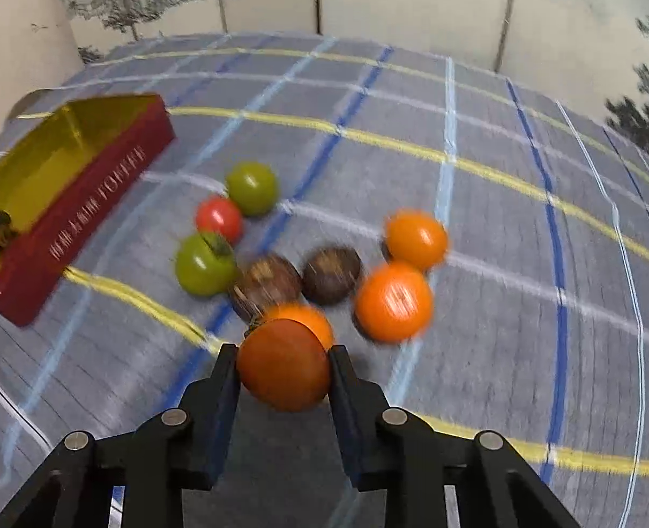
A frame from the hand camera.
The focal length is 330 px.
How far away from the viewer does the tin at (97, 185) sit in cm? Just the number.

20.2

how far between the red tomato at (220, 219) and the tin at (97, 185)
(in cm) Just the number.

11.5

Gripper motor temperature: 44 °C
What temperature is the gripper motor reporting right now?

44 °C

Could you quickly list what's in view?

Tomatoes, orange fruits, brown nuts, red-and-gold tin, plaid cloth, black gripper

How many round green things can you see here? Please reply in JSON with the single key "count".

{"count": 2}

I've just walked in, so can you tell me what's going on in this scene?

A black gripper is at a round orange-red fruit above a checked cloth. Small green, red, orange and brown round items are gathered in the middle, and an open red container with a gold inside sits on the left. Behind the cloth is a pale surface with pictures of trees.

